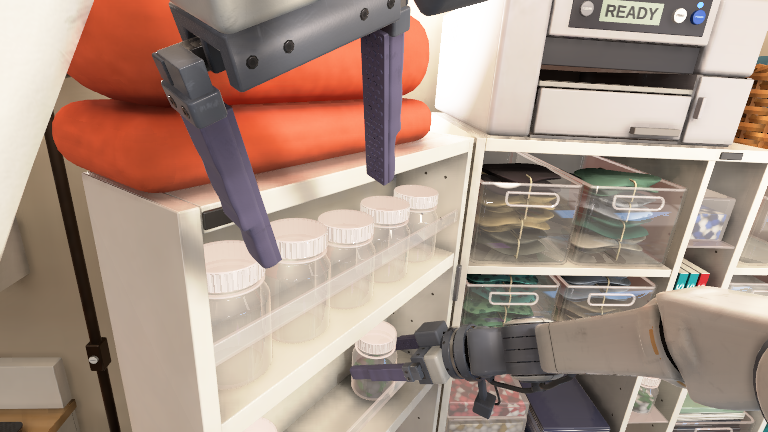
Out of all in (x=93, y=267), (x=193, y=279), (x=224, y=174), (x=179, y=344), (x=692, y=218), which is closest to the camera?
(x=224, y=174)

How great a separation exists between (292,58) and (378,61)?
6.7cm

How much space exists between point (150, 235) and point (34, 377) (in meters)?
1.289

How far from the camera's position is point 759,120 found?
0.663 meters

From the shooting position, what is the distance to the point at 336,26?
15.5 centimetres

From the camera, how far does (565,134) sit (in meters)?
0.593

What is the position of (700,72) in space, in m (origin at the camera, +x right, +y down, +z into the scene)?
(0.450, -0.204, 0.582)

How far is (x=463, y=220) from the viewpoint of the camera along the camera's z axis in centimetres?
61.9

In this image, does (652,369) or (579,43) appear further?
(579,43)

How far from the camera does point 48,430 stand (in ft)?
3.664

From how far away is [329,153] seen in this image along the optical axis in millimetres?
362

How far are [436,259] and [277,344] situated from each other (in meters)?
0.271

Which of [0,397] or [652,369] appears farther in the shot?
[0,397]

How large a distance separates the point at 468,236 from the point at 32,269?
115.1 centimetres

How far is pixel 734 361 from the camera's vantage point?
251 mm

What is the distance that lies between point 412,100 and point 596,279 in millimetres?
460

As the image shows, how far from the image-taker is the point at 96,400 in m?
1.232

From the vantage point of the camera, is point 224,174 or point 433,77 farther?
point 433,77

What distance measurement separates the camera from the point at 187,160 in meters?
0.249

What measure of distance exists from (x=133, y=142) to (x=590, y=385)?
96.3 centimetres

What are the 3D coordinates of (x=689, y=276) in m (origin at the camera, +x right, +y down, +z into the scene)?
(0.510, 0.101, 0.685)

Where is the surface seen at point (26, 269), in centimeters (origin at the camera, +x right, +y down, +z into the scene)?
(-92.7, 13.9, 106.3)

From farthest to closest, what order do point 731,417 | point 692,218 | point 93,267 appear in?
point 93,267 > point 731,417 > point 692,218
